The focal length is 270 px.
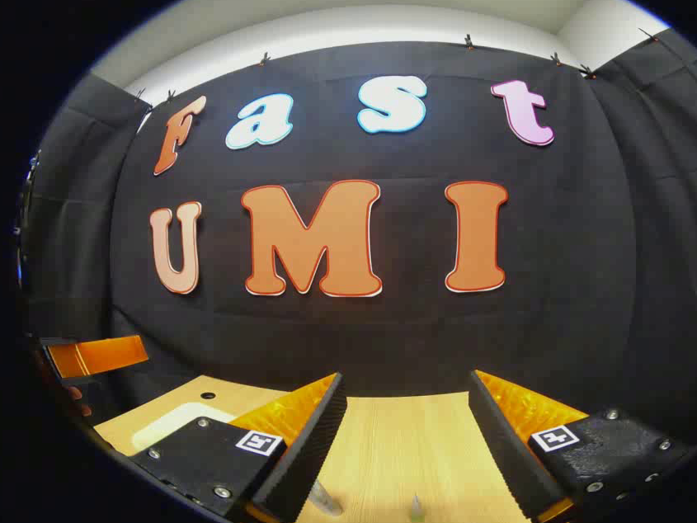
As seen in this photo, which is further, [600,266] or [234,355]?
[234,355]

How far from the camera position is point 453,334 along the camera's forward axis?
60.3 cm

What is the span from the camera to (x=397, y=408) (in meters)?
0.59

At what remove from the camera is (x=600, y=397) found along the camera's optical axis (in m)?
0.40

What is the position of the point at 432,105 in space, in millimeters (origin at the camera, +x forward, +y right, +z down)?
(547, 196, -463)

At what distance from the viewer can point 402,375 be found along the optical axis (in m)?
0.64

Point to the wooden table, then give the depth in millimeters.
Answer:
[398,437], 464 millimeters

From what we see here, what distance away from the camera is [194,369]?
2.497 feet

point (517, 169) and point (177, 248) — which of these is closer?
point (517, 169)

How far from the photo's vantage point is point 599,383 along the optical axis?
1.384ft

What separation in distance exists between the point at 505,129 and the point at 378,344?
2.382ft

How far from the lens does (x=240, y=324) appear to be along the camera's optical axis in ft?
2.24

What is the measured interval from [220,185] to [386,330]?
0.62 metres

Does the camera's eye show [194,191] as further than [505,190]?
Yes

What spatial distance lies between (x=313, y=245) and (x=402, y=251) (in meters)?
0.21

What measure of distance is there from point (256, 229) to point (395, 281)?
37.0 centimetres

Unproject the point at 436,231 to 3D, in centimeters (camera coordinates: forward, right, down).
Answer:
(57.3, 19.9, -7.9)

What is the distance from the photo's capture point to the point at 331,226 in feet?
1.98
